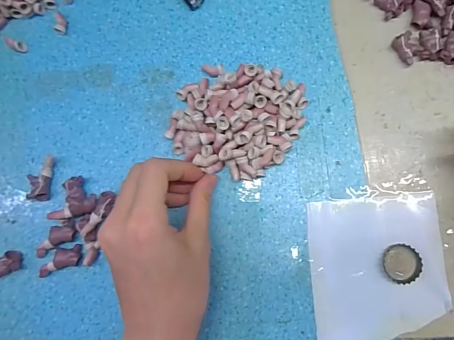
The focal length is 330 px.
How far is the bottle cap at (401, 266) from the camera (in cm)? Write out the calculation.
Edge pixels: (381, 264), (422, 264)
Real size ~ 3.1 cm
Size in pixels = 422 - 381 = 41 px
Depth = focal length * real size / size in pixels = 330 * 3.1 / 41 = 25.0 cm
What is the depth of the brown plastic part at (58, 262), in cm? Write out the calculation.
Edge pixels: (39, 270), (83, 255)
Real size ~ 3.7 cm
Size in pixels = sqrt((83 - 39)**2 + (270 - 255)**2) = 46 px
Depth = focal length * real size / size in pixels = 330 * 3.7 / 46 = 26.5 cm
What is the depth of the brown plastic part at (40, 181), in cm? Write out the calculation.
Edge pixels: (48, 156), (40, 201)
Real size ~ 3.8 cm
Size in pixels = sqrt((48 - 40)**2 + (201 - 156)**2) = 46 px
Depth = focal length * real size / size in pixels = 330 * 3.8 / 46 = 27.3 cm
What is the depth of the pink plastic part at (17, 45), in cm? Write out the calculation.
Edge pixels: (4, 41), (27, 49)
Real size ~ 2.2 cm
Size in pixels = sqrt((27 - 4)**2 + (49 - 41)**2) = 24 px
Depth = focal length * real size / size in pixels = 330 * 2.2 / 24 = 30.3 cm
